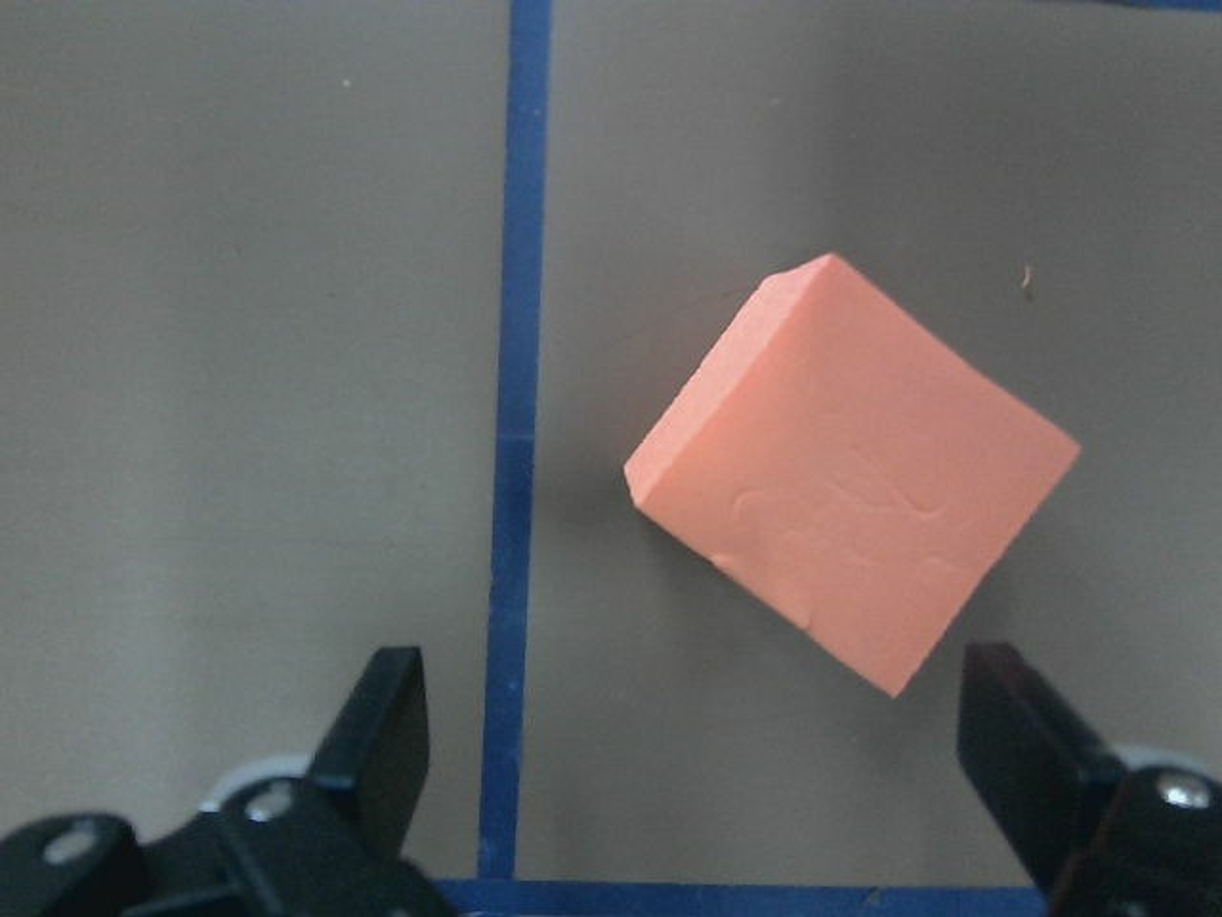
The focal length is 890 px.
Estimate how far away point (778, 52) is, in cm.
21.8
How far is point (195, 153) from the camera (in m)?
0.21
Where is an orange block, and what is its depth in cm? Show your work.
Pixel: (846, 469)
Edge pixels: (752, 592), (939, 343)
Apparent size = √((939 − 752)² + (592 − 343)²) = 311 px
Physical size ≈ 5.8 cm
Depth = focal length × physical size ÷ apparent size = 890 × 5.8 ÷ 311 = 16.6 cm
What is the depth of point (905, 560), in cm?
16.9
